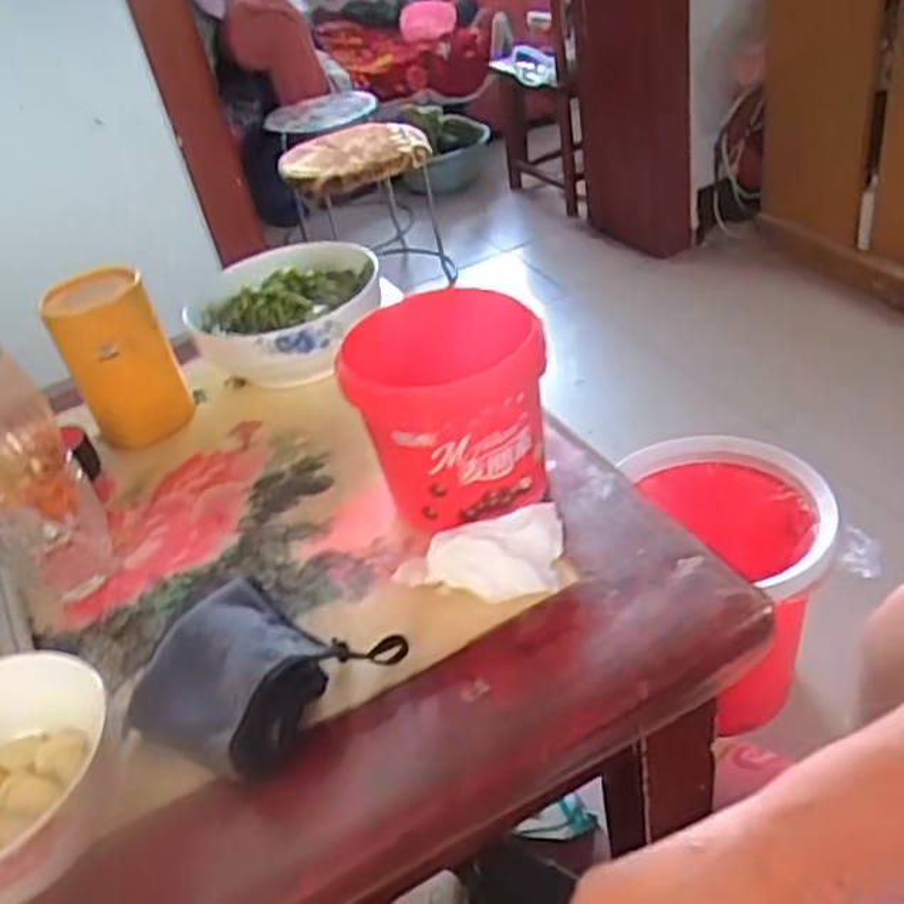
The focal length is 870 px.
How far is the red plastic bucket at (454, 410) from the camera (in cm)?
57.5
